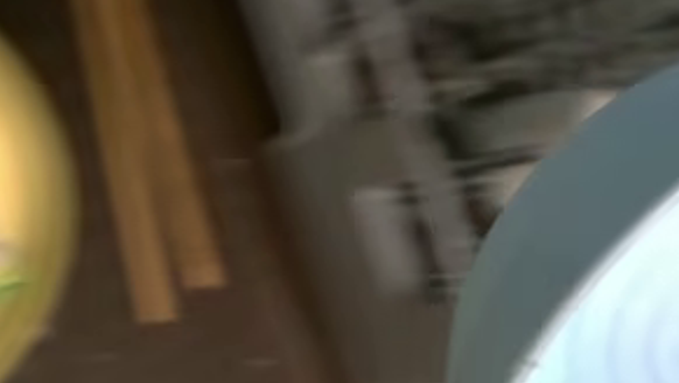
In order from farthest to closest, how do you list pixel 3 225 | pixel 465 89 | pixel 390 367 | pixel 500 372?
pixel 465 89 > pixel 390 367 > pixel 3 225 > pixel 500 372

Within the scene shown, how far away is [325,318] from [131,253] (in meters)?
0.12

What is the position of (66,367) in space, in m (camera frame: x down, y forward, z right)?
(0.074, 0.333, -0.114)

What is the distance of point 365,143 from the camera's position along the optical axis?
1.220ft

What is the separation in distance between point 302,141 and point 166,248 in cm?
8.6

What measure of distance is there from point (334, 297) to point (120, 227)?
123mm

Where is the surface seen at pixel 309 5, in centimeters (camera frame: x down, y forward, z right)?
(-8.9, 37.2, -1.4)

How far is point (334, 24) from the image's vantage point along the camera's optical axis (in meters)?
0.37

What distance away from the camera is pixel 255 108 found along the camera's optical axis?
0.41 metres

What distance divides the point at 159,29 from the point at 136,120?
0.05 meters

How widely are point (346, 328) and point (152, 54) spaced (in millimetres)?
175

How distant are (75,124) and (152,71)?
0.05m

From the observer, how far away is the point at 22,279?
0.32 metres

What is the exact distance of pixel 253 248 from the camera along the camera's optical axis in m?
0.40

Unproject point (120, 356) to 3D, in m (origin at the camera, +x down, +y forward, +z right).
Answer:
(0.073, 0.348, -0.096)

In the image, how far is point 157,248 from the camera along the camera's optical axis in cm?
36.6

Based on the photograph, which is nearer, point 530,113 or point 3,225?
point 3,225

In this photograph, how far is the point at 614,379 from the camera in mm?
118

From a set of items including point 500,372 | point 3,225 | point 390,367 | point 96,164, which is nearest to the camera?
point 500,372

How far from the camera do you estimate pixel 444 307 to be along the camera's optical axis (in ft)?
1.23

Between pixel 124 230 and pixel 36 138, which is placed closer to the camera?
pixel 36 138

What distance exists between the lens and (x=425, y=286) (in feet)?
1.24

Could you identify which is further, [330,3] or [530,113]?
[530,113]
